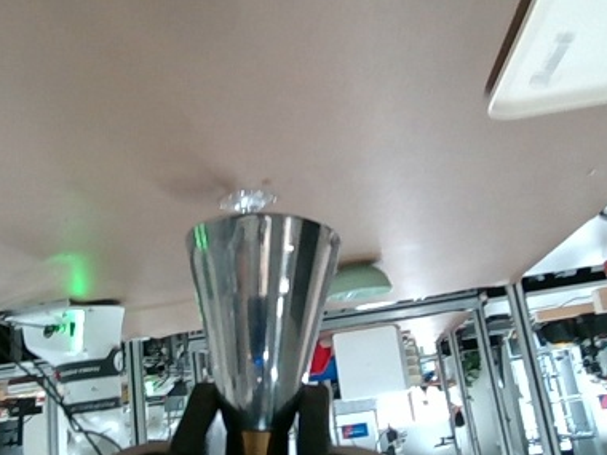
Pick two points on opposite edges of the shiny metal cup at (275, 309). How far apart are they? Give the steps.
Actual span ~ 4.3 cm
Edges: (257, 214), (293, 396)
Span in the image = sqrt((293 - 257)**2 + (396 - 214)**2) = 186 px
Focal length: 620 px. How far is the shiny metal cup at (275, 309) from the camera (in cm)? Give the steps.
Distance = focal length * actual span / span in the image = 620 * 4.3 / 186 = 14.3 cm
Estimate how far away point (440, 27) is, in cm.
42.7
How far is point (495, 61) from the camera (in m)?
0.486
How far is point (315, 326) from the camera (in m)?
0.149
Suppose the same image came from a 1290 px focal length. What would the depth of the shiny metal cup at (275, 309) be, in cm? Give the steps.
Distance = focal length * actual span / span in the image = 1290 * 4.3 / 186 = 29.8 cm
